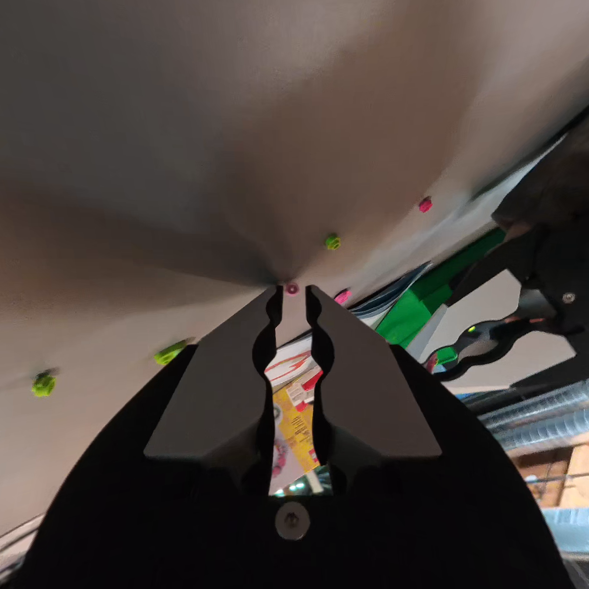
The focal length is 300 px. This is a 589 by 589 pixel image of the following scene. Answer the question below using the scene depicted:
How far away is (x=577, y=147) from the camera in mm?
202

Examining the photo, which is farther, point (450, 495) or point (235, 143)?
point (235, 143)

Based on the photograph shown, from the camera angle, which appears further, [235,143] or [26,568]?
[235,143]

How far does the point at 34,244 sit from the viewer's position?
0.07 meters

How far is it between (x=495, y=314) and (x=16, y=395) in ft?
0.80

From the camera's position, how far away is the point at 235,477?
6.9cm

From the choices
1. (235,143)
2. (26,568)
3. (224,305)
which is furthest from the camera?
(224,305)

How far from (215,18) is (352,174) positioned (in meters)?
0.07

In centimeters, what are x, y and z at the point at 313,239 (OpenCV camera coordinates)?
(0.8, -2.4, 13.7)

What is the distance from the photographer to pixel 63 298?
0.08 meters

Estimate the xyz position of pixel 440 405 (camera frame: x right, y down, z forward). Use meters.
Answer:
(0.037, 0.028, 0.073)

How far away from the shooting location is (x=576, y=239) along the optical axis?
171mm

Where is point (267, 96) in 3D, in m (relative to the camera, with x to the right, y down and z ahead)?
(-0.006, -0.044, 0.070)

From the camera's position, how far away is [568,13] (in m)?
0.11

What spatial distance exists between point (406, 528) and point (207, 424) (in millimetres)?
46

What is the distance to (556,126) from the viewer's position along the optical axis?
7.86 inches

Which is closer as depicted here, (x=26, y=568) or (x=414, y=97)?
(x=26, y=568)

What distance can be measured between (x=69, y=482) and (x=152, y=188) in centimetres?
6.5

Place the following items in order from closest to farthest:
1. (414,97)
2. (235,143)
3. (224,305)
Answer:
1. (235,143)
2. (414,97)
3. (224,305)

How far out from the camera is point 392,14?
7.1 cm

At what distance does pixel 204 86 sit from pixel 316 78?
28 mm

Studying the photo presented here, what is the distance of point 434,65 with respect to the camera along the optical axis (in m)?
0.09

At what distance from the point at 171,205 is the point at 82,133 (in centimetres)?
2.5
